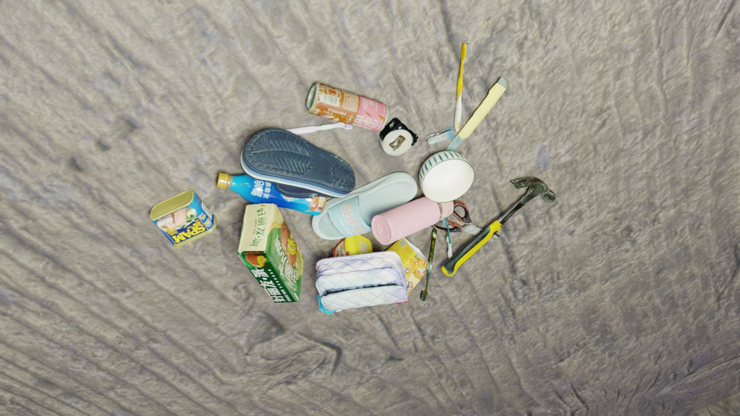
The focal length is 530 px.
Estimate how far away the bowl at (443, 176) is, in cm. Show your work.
Edge pixels: (418, 176), (474, 176)
Physical size ~ 11.9 cm
Apparent size = 474 - 418 = 56 px
Depth = focal length * physical size / apparent size = 530 * 11.9 / 56 = 112.6 cm
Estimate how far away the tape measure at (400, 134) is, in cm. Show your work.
Edge pixels: (383, 127), (409, 150)
Physical size ~ 6.9 cm
Apparent size = sqrt((409 - 383)**2 + (150 - 127)**2) = 35 px
Depth = focal length * physical size / apparent size = 530 * 6.9 / 35 = 104.5 cm
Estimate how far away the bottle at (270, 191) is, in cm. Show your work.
Edge pixels: (216, 179), (322, 209)
Physical size ~ 22.1 cm
Apparent size = sqrt((322 - 216)**2 + (209 - 179)**2) = 110 px
Depth = focal length * physical size / apparent size = 530 * 22.1 / 110 = 106.5 cm
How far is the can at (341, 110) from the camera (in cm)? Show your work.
Edge pixels: (307, 96), (386, 118)
Physical size ~ 15.4 cm
Apparent size = sqrt((386 - 307)**2 + (118 - 96)**2) = 82 px
Depth = focal length * physical size / apparent size = 530 * 15.4 / 82 = 99.5 cm
